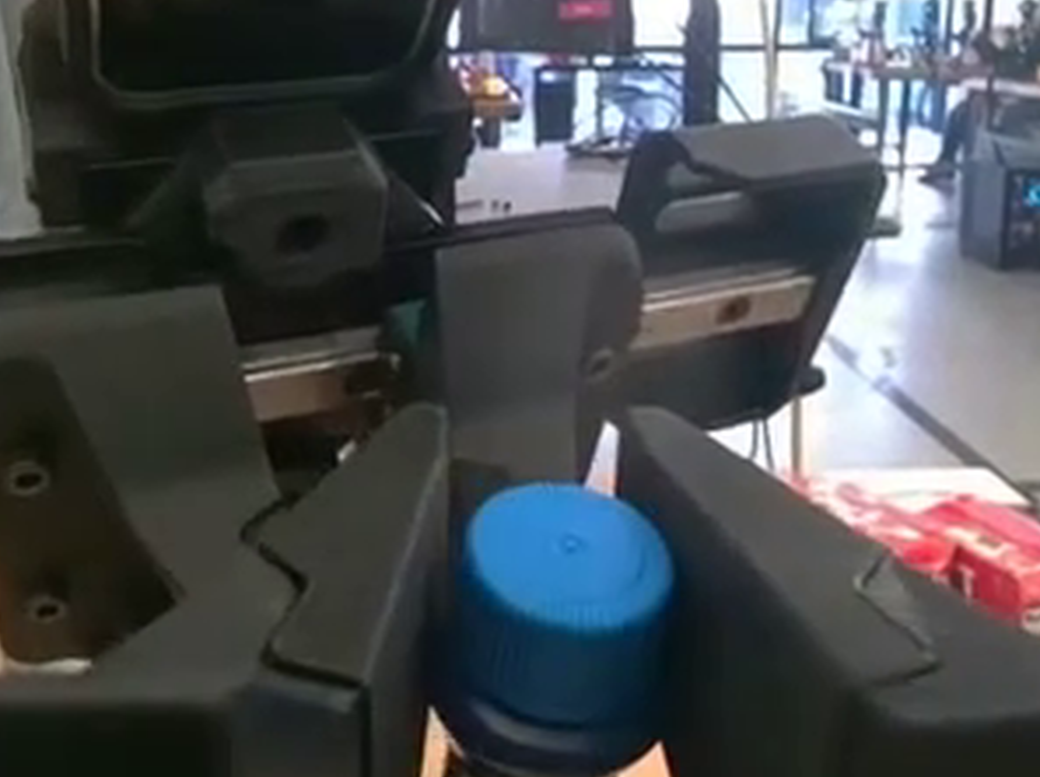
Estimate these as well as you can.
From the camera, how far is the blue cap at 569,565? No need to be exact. It's about 0.09 m away.
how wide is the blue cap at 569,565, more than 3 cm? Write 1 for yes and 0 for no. 0
